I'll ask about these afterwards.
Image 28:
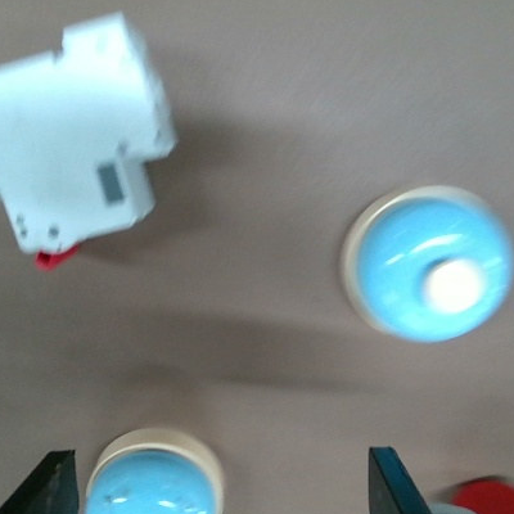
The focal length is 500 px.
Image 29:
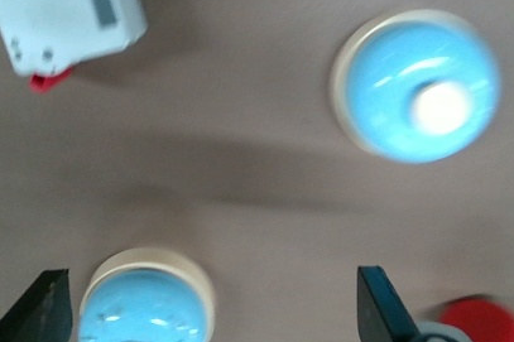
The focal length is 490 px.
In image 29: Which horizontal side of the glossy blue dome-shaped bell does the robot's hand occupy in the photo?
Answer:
right
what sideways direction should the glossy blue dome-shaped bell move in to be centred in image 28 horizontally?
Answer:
right
